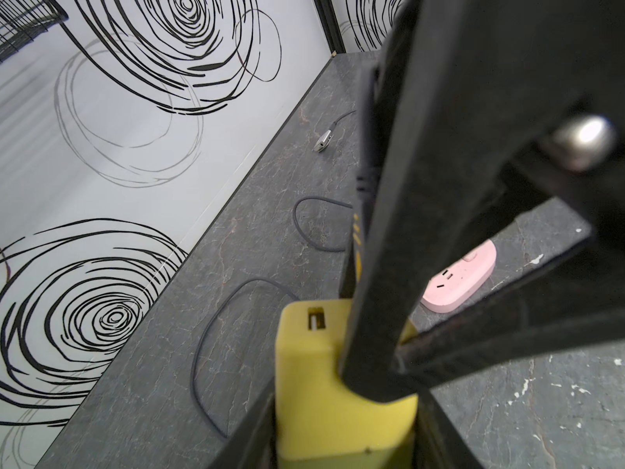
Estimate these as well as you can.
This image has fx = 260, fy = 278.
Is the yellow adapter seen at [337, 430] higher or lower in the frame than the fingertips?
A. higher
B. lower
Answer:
B
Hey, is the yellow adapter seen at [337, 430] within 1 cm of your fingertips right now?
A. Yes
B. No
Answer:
B
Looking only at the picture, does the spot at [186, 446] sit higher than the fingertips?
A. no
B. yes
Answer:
A
